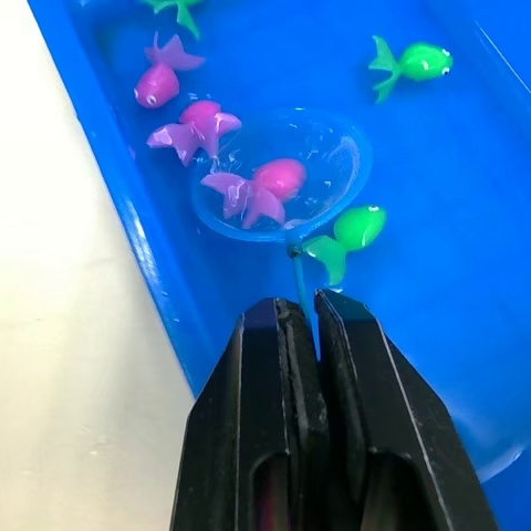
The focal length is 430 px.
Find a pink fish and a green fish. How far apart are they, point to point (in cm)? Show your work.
Pink fish: pixel (158, 85), depth ≈ 19.8 cm
Green fish: pixel (424, 61), depth ≈ 19.7 cm
Difference across the image ≈ 12.3 cm
Depth difference = 19.8 - 19.7 = 0.1 cm
Straight-line distance = √(difference across the image² + depth difference²) = √(12.3² + 0.1²) = 12.3 cm
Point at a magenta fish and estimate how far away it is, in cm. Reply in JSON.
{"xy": [279, 179], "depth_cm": 17.1}
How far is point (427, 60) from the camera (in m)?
0.197
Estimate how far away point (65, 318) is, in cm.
20.0
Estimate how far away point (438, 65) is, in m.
0.197
